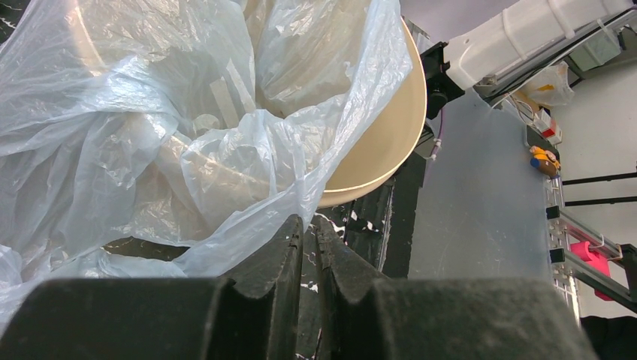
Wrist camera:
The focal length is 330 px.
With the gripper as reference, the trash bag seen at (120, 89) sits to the left.
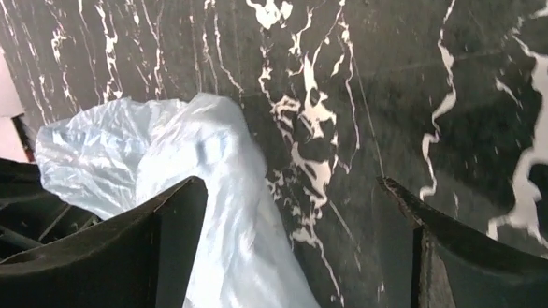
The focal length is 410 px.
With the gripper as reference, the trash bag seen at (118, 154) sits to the left.
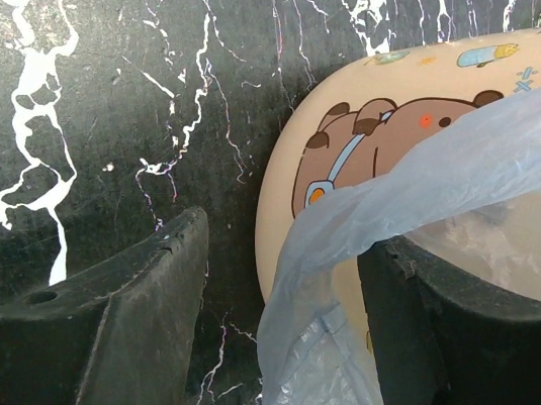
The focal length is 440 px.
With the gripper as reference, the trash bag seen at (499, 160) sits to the right.
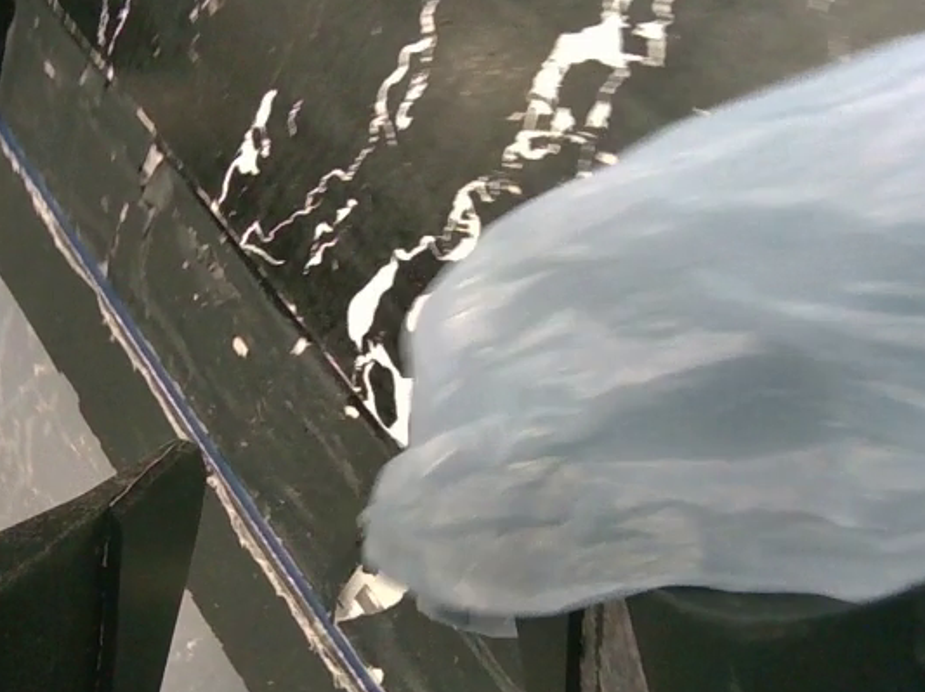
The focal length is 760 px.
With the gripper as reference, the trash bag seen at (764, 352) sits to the right.
